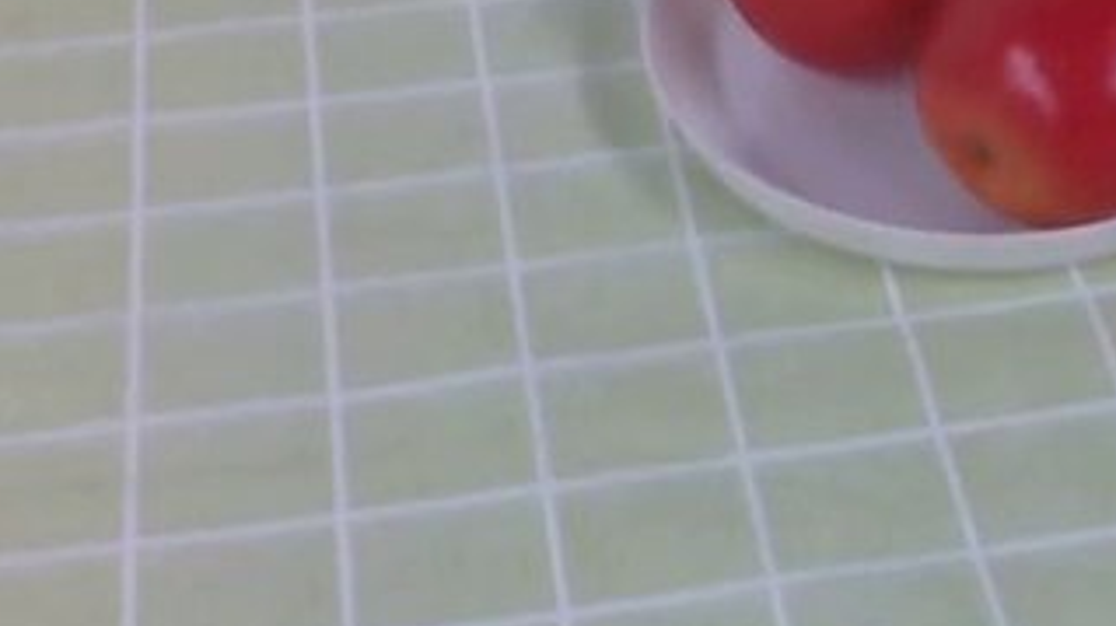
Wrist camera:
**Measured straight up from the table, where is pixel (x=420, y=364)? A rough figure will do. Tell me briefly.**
Its height is 0 cm.

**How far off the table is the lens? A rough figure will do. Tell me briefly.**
The camera is at 37 cm.

